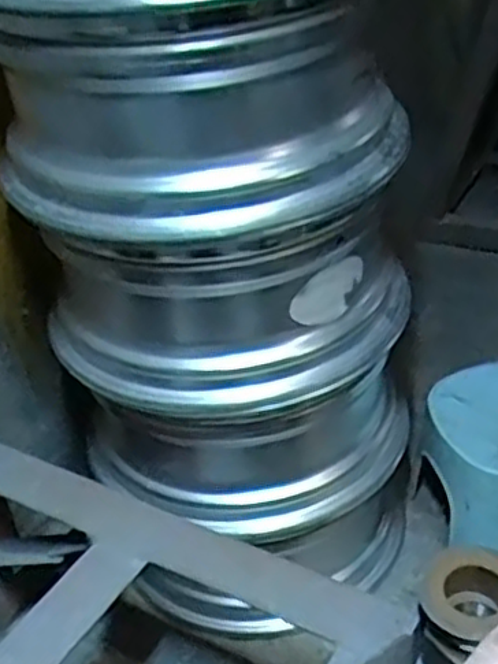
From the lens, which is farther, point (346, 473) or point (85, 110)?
point (346, 473)

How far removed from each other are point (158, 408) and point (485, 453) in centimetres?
42.5

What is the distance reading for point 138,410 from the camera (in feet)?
2.919

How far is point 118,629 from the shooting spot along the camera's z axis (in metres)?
1.101

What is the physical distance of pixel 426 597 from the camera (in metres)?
0.644

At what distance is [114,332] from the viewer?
0.898m

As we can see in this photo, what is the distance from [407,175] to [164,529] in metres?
0.955

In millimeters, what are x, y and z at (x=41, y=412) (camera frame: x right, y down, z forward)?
(-281, 110, 1161)

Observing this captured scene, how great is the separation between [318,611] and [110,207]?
40.9cm

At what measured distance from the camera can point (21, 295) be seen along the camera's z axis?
1.073 meters

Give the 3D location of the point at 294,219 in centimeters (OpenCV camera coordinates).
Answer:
(4.1, -9.8, 75.0)

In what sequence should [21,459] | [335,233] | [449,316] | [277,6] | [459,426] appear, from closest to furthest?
[277,6], [335,233], [21,459], [459,426], [449,316]

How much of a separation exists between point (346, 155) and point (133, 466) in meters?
0.452

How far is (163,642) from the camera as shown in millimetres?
1068

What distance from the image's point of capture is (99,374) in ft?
2.935

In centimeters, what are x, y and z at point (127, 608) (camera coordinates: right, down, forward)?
(-16.1, 36.7, 111.8)

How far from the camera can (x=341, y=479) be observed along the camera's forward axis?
100.0 cm

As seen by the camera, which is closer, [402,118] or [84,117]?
[84,117]

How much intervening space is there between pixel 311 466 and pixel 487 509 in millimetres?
228

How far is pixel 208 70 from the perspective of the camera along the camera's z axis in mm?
702

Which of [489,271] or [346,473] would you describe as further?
[489,271]

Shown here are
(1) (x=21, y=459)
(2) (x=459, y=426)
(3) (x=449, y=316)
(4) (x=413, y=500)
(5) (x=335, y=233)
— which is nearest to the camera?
(5) (x=335, y=233)

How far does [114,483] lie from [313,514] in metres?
0.241
